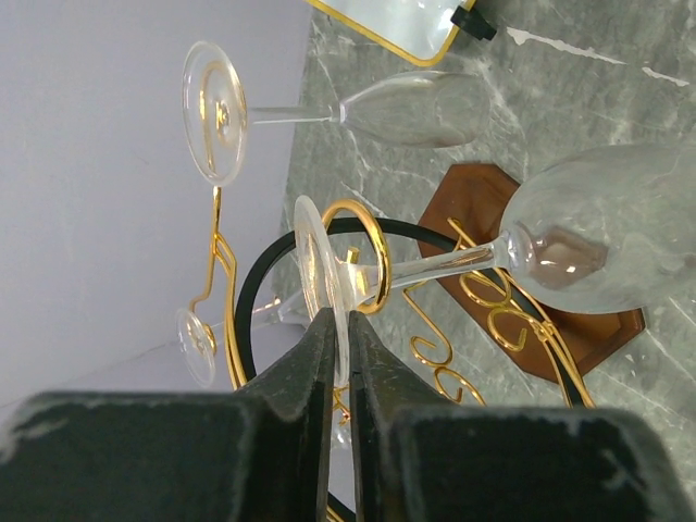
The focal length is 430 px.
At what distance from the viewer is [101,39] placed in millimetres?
410

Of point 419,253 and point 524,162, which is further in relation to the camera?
point 419,253

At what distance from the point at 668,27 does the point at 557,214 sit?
8.66 inches

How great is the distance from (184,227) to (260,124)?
0.178 m

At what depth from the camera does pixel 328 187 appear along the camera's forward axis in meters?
0.587

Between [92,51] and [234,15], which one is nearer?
[92,51]

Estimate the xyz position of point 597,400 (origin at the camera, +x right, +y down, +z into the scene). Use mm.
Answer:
(222, 121, 373)

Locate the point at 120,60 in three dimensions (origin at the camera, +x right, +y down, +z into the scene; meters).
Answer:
(-0.232, -0.208, 0.430)

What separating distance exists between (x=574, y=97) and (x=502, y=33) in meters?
0.085

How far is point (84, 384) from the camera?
1.983 ft

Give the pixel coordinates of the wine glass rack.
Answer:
[473, 201]

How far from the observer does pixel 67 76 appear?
41.0cm

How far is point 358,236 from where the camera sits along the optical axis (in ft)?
1.843

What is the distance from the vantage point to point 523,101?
0.358 m

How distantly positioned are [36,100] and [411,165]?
1.241 feet

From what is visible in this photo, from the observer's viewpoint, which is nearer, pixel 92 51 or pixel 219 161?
pixel 219 161

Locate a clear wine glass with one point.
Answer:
[609, 234]

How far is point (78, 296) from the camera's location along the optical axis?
0.547 meters

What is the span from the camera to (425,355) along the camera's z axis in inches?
20.53
